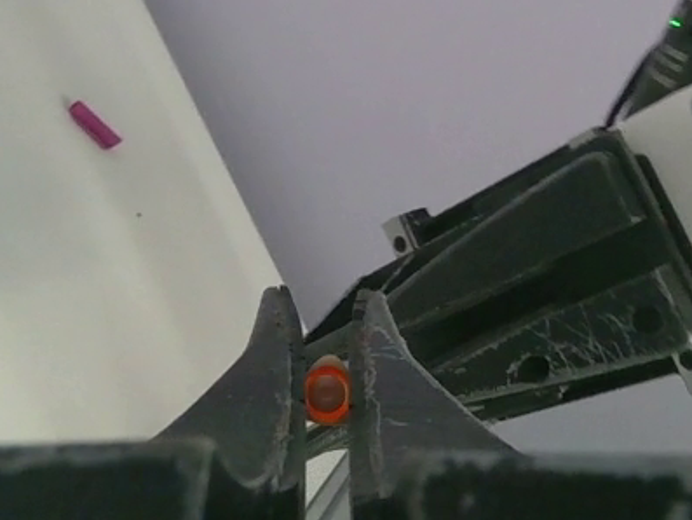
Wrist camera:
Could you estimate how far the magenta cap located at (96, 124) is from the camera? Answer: The depth is 522 millimetres.
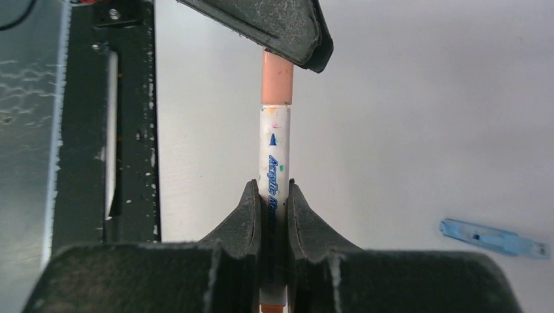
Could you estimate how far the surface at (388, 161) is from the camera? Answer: The depth is 349 millimetres.
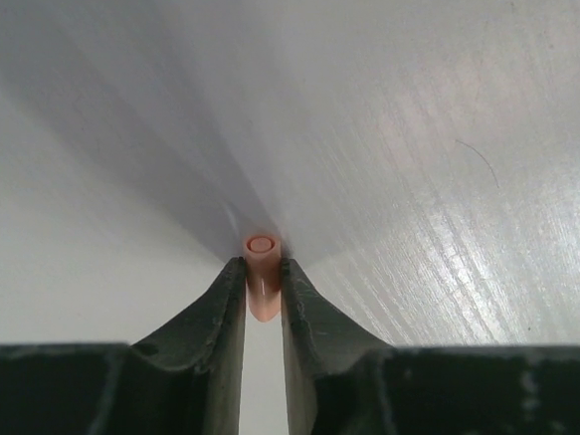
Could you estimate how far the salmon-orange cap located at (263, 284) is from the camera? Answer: The depth is 143 millimetres.
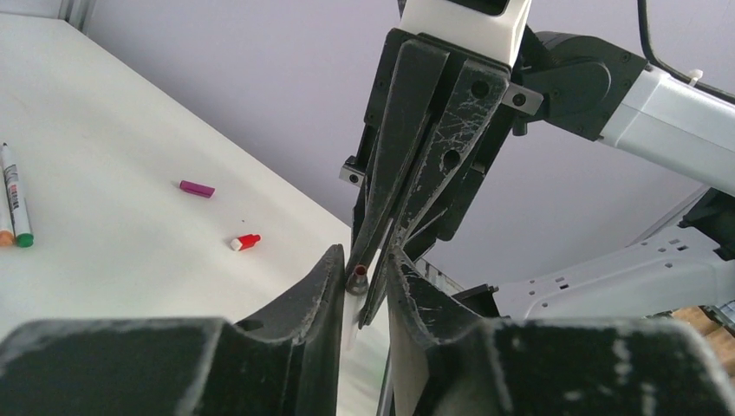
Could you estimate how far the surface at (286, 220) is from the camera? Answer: The depth is 552 millimetres.
